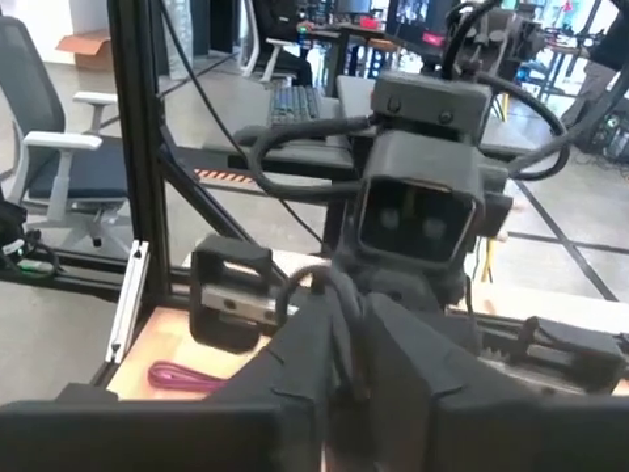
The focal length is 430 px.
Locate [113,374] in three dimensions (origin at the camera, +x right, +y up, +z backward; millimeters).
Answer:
(-237, -163, -493)

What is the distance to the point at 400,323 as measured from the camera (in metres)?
0.09

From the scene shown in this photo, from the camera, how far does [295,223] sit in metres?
2.61

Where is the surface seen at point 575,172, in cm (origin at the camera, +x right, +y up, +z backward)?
(249.3, 60.6, -407.8)

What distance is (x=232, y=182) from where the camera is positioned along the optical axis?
9.879ft

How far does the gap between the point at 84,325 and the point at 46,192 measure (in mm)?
553

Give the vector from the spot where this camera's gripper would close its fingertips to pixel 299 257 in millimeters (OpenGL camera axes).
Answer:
(-35, -18, -631)

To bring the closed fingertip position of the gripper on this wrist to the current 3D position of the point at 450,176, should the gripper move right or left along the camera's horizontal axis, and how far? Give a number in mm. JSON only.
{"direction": "right", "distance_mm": 48}

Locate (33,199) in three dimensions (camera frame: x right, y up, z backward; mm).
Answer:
(-1137, 146, -1684)

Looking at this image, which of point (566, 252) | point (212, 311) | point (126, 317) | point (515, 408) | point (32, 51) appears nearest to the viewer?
point (515, 408)

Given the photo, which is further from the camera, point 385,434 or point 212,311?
point 212,311

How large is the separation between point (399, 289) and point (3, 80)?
179.8 cm

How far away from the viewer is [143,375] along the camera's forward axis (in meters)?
0.50

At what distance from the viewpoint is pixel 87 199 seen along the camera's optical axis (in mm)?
1694

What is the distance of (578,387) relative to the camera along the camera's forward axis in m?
0.17

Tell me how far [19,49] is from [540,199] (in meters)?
3.49

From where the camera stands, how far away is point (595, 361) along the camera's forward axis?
0.562ft

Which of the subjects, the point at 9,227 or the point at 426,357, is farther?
the point at 9,227

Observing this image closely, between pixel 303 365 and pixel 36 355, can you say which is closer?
pixel 303 365

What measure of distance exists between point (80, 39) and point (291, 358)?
543.4 cm

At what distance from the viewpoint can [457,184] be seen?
175 mm

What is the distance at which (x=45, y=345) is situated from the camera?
1551 millimetres

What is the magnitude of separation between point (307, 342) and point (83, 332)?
183.2 cm

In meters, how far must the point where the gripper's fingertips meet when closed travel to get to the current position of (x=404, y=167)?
0.09

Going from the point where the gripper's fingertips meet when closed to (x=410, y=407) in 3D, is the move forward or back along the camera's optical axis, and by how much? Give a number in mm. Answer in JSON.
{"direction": "back", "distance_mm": 37}

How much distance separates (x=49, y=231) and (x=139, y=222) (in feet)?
6.21

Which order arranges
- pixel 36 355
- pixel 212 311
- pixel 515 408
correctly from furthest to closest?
1. pixel 36 355
2. pixel 212 311
3. pixel 515 408
